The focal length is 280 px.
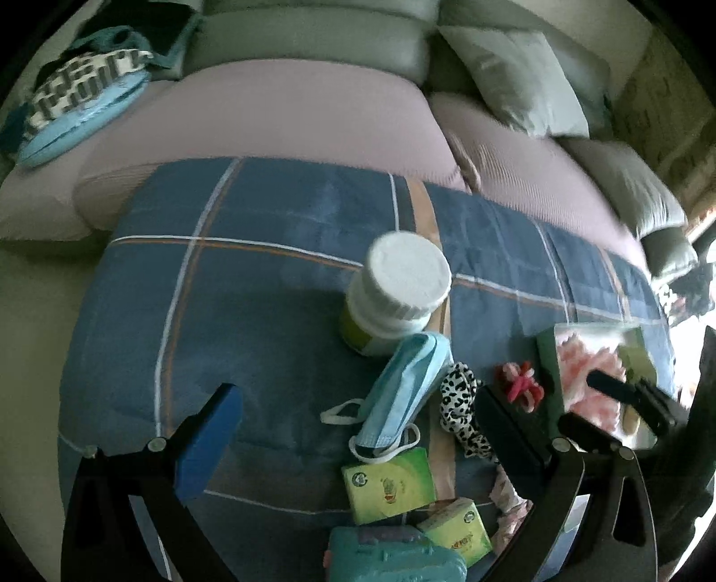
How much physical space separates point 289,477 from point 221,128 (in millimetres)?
525

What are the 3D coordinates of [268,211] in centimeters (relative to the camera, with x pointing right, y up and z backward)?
(-9.7, 10.7, -28.1)

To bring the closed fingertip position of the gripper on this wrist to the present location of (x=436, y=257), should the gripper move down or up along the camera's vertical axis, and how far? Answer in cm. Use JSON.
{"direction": "up", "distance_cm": 6.7}

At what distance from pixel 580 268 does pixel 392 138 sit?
1.290ft

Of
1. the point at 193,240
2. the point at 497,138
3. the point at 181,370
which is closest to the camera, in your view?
the point at 181,370

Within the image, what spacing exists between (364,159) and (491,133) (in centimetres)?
38.5

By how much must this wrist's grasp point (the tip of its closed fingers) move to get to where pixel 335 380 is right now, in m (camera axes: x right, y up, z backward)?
(-0.017, -0.025, -0.087)

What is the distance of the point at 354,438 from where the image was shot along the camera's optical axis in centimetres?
18.5

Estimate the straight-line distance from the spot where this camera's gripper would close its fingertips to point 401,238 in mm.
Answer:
94

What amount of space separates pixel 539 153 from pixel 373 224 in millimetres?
572

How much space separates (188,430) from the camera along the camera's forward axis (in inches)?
2.76

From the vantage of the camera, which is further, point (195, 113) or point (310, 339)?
point (195, 113)

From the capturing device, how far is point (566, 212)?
0.417m

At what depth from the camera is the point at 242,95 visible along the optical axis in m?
0.432

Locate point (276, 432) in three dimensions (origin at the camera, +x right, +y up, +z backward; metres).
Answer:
(-0.063, -0.098, -0.194)

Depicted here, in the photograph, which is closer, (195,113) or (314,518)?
(314,518)

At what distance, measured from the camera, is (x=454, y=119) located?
54.2cm

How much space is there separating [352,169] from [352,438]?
12.64 inches

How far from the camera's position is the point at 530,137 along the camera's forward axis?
53.0 cm

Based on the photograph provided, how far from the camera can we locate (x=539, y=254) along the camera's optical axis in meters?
0.329

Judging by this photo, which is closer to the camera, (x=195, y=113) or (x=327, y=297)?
(x=327, y=297)

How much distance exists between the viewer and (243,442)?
185 mm

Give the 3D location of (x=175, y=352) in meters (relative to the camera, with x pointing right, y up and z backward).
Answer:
(-0.158, -0.039, -0.200)

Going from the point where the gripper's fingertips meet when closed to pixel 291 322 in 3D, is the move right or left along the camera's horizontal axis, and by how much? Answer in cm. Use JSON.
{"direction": "left", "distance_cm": 5.6}

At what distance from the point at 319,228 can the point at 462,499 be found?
0.968 feet

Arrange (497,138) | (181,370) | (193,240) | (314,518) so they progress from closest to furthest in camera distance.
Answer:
(314,518) → (181,370) → (193,240) → (497,138)

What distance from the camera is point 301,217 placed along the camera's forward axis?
0.286 m
